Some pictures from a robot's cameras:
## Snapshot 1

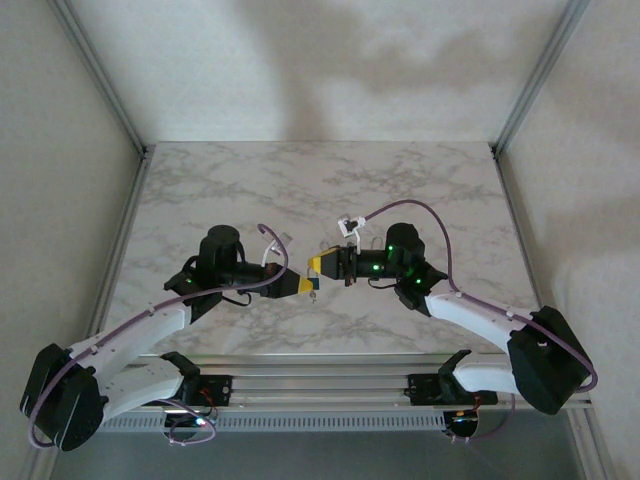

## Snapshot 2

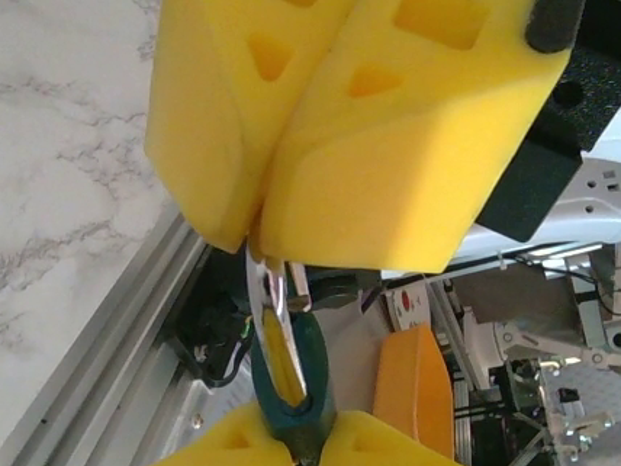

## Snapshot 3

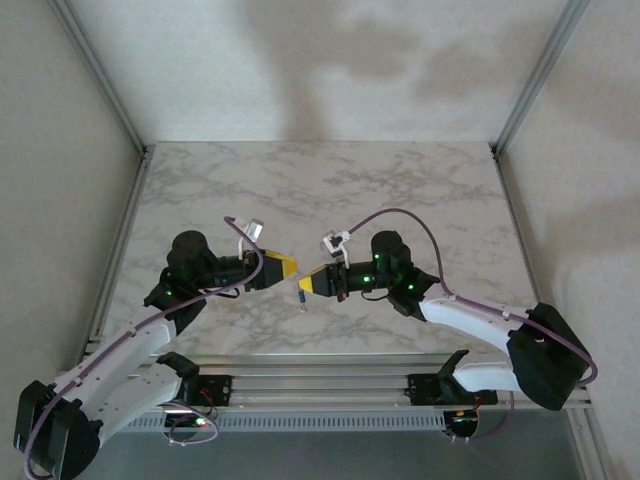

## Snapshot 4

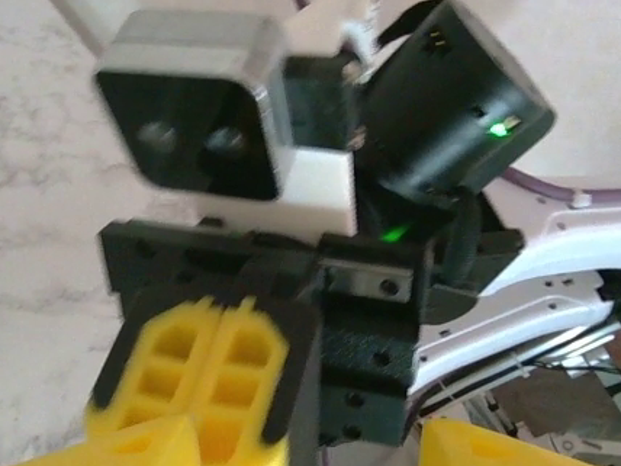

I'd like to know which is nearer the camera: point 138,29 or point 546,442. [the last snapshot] point 138,29
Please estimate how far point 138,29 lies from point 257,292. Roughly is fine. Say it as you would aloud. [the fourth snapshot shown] seventy-one millimetres
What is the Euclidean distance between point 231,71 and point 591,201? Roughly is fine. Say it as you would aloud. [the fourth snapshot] two hundred eighty-nine millimetres
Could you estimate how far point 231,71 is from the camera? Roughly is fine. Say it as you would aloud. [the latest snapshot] one hundred twenty-three millimetres
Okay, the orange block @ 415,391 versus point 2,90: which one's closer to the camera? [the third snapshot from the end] point 2,90
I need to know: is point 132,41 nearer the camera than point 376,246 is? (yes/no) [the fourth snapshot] yes
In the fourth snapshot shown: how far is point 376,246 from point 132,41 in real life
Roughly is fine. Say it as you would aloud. eighty-seven millimetres
